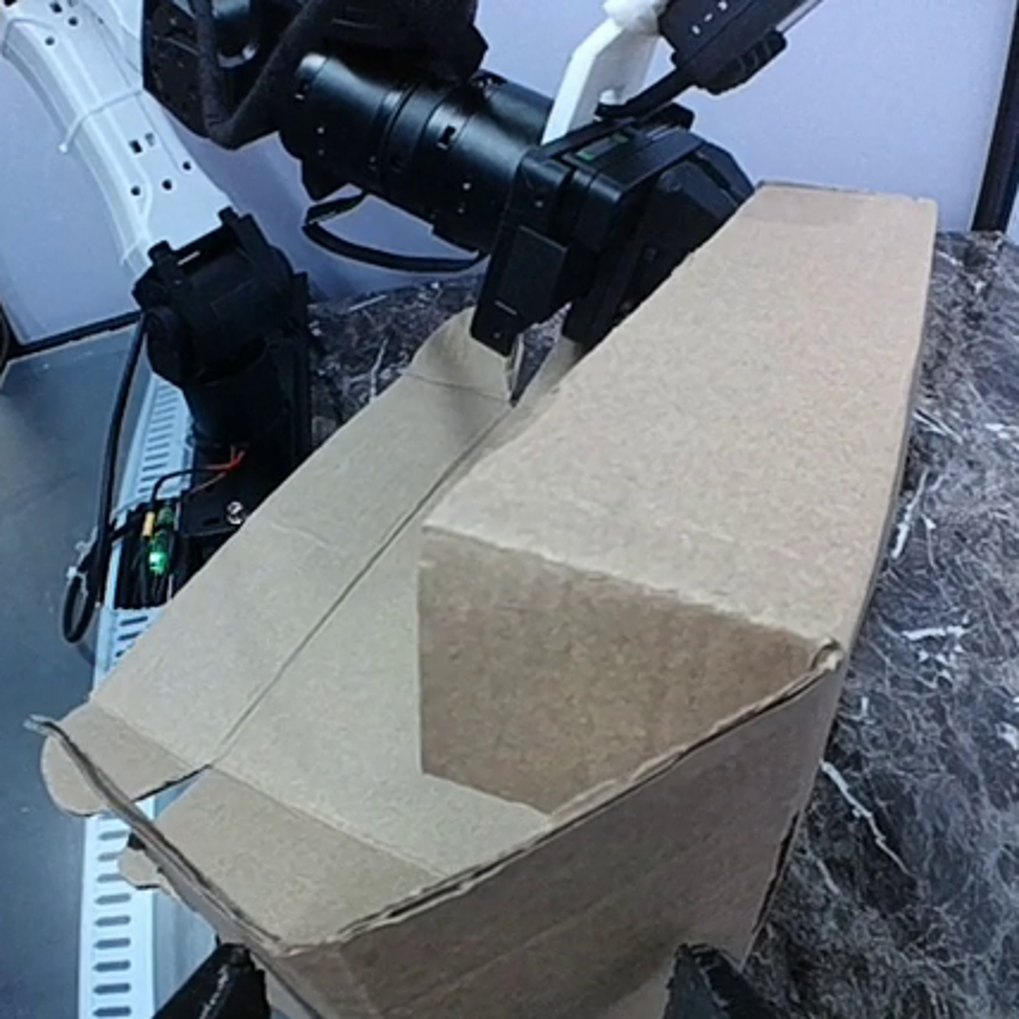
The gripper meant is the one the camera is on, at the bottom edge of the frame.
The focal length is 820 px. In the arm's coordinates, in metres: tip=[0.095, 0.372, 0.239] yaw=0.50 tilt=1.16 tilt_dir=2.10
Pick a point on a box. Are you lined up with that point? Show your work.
Box: at (682, 479)
Spot straight below the gripper: (468, 988)
Offset right in the image: about 0.029 m
Offset up in the image: about 0.050 m
Image right, in the arm's axes = (cos(yaw), sin(yaw)) = (cos(0.50), sin(0.50)) = (0.878, 0.479)
Image up, in the arm's axes = (-sin(yaw), cos(yaw)) = (-0.479, 0.878)
Move = offset right * image right + offset up * image up = 0.029 * (0.878, 0.479) + 0.050 * (-0.479, 0.878) = (0.002, 0.058) m
Target = tip + move = (0.095, 0.372) + (0.002, 0.058) = (0.097, 0.430) m
Length of the move = sqrt(0.002^2 + 0.058^2) = 0.058 m
Lined up (within 0.02 m)? 0.058 >= 0.02, so no
